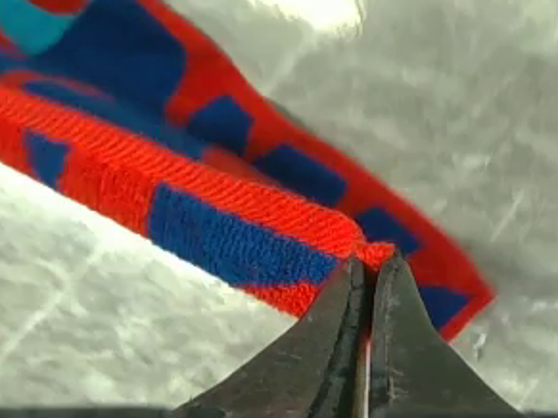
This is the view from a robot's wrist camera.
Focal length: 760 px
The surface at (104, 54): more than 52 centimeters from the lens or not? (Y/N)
N
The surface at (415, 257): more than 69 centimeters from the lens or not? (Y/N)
N
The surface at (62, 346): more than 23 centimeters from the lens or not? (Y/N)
Y
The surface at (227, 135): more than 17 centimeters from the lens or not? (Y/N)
Y
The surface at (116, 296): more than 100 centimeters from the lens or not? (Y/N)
N
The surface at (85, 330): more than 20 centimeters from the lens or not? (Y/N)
Y
